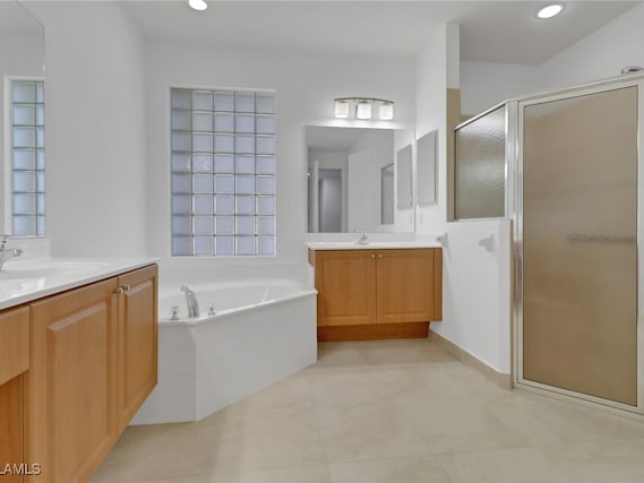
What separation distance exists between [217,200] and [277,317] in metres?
1.57

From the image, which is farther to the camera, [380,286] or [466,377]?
[380,286]

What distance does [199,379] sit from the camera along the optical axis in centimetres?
188

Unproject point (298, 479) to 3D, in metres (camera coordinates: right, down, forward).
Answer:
(-0.09, 0.93, 1.43)

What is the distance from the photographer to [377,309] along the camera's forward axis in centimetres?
293

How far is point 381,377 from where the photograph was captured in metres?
2.40

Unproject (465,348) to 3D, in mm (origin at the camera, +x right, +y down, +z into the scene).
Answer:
(1040, 778, 2634)

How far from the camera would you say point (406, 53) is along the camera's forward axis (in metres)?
3.48

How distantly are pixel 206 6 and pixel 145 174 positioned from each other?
4.79 ft

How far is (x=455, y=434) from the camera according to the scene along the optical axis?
5.66 feet

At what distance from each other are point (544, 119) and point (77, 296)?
242cm

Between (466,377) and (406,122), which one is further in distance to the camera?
(406,122)

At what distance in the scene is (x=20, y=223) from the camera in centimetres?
164

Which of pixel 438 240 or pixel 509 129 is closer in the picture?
pixel 509 129

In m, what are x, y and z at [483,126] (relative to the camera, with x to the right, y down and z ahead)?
(1.13, -0.81, 2.55)

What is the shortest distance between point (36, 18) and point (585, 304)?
3.13 m

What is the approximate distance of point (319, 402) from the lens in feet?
6.75

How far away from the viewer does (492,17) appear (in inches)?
111

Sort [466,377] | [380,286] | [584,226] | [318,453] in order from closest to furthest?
[318,453], [584,226], [466,377], [380,286]

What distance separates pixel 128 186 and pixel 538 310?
9.78 feet

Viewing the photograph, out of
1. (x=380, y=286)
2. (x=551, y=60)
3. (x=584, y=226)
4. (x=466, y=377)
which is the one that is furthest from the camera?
(x=551, y=60)

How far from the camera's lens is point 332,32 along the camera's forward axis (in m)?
3.08

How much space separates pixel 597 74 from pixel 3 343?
4.08m
